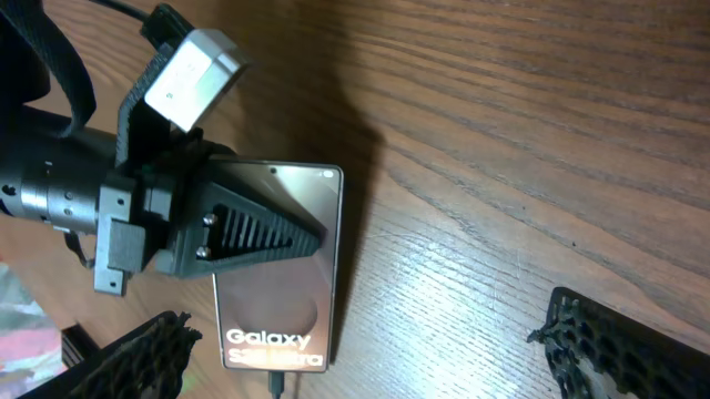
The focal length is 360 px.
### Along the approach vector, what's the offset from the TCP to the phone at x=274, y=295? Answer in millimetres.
I'd say 113 millimetres.

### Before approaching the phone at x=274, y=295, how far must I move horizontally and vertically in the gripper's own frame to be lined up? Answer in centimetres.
The in-plane displacement from the gripper axis to the phone at x=274, y=295 amounts to 5.0 centimetres to the left and 8.2 centimetres down.

